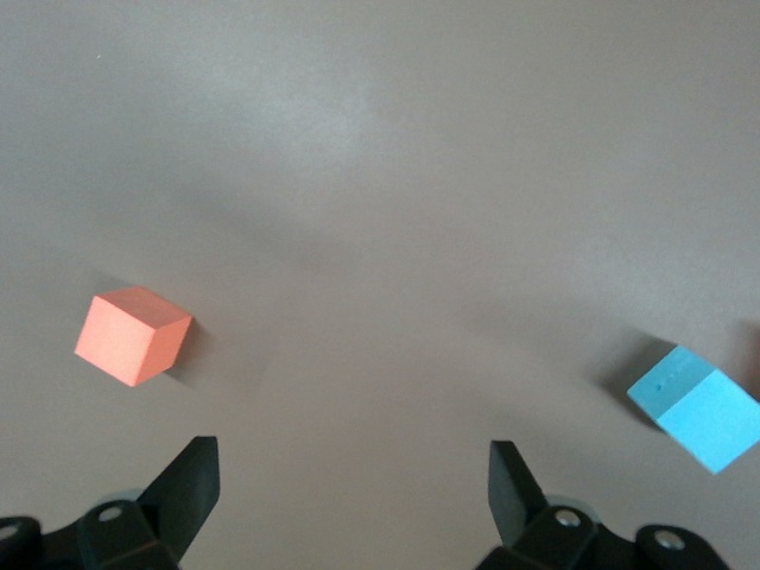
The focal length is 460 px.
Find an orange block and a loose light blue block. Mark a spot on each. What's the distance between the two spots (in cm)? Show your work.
Orange block: at (131, 336), depth ≈ 39.4 cm
Loose light blue block: at (698, 407), depth ≈ 33.7 cm
Offset in the image plane ≈ 45.3 cm
Depth offset = 39.4 - 33.7 = 5.7 cm
Straight-line distance = sqrt(offset in the image plane^2 + depth offset^2) = sqrt(45.3^2 + 5.7^2) = 45.7 cm
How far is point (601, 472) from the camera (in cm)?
41.4
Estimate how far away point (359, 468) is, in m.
0.447
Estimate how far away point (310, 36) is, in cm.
39.1
